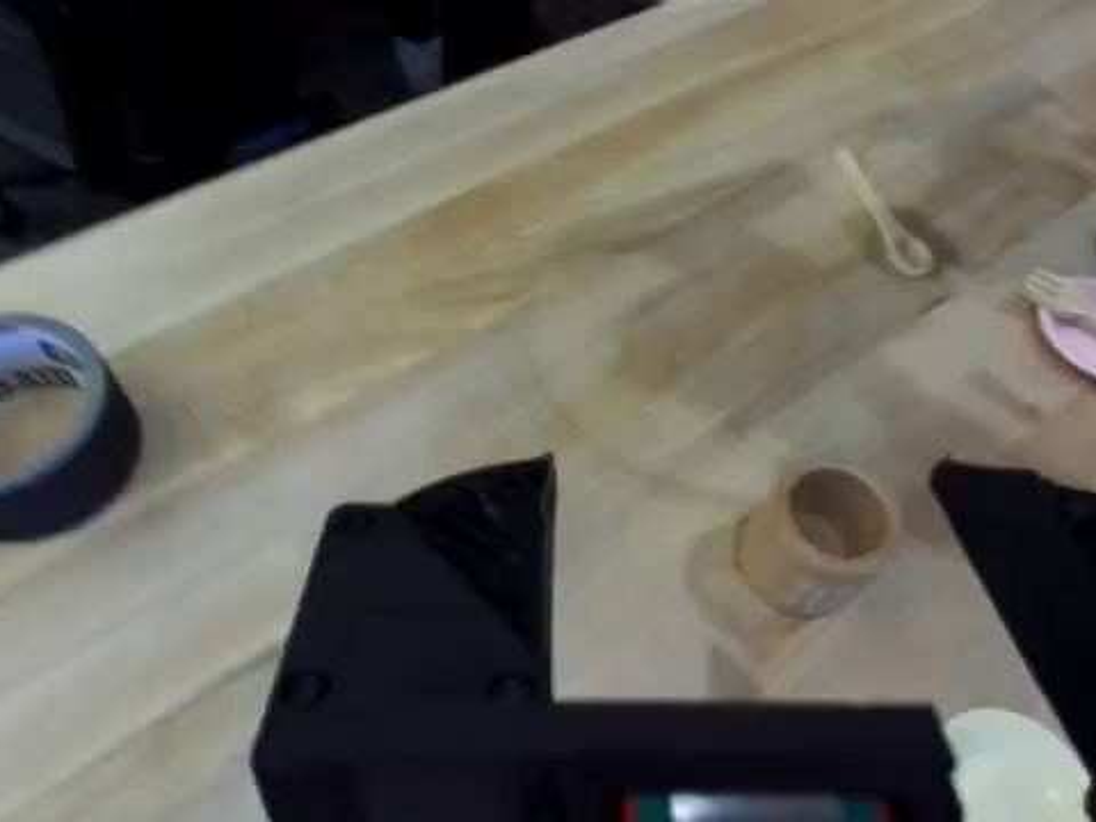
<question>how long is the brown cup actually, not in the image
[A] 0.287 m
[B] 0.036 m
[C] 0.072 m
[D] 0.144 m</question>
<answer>[C]</answer>
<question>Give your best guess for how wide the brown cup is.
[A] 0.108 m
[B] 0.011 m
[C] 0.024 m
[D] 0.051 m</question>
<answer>[D]</answer>
